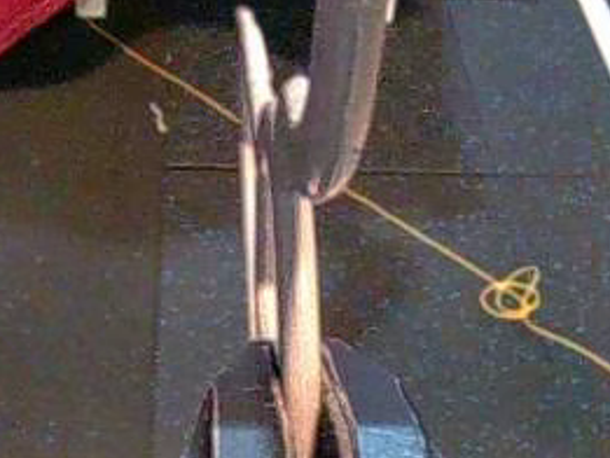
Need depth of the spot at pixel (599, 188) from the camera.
About 50.6 in.
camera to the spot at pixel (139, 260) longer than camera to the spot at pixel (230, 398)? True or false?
True.
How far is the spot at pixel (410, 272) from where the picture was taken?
Somewhere near 45.4 in.
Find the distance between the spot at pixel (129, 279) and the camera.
43.4 in, roughly.
